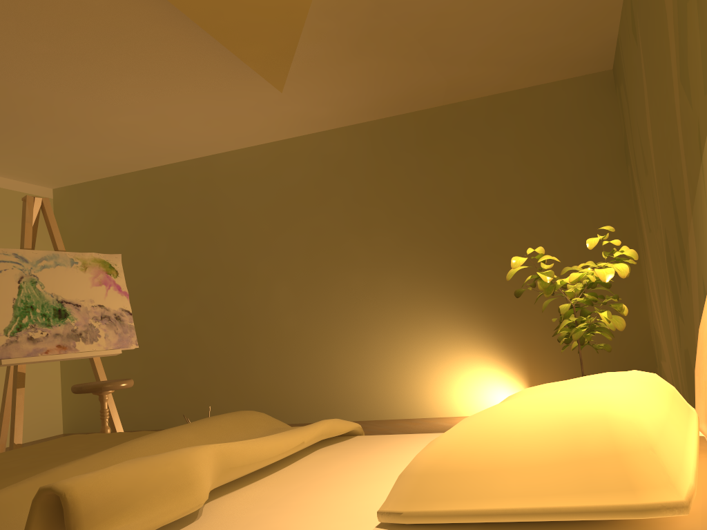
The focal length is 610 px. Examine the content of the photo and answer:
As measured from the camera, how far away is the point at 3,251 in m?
3.86

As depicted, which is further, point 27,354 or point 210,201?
point 210,201

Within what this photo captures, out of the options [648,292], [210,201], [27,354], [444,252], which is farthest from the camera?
[210,201]

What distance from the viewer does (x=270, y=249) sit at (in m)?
5.24

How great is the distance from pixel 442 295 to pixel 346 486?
137 inches

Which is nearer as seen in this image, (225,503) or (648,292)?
(225,503)

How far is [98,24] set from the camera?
10.4 ft

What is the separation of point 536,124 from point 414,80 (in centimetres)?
101

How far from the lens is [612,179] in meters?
4.35

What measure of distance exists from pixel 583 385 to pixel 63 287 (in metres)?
3.75

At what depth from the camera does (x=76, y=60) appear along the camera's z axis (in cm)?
351

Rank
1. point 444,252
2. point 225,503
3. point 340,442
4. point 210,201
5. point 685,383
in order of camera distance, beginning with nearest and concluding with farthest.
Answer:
point 225,503
point 340,442
point 685,383
point 444,252
point 210,201

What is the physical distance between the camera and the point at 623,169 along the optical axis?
4328 mm

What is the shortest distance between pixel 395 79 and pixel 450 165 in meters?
0.87

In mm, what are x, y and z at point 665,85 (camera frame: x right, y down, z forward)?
(1293, -744, 2534)

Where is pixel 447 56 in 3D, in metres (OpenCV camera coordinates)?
(0.60, -1.34, 3.93)

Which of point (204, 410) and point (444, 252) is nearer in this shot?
point (444, 252)

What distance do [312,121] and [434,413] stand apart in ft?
8.12

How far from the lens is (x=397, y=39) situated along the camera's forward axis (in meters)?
3.64

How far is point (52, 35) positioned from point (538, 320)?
356 cm

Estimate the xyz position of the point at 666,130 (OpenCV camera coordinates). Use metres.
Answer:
(1.36, -0.58, 2.65)

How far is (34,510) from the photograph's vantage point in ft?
3.14

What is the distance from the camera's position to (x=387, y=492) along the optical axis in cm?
123
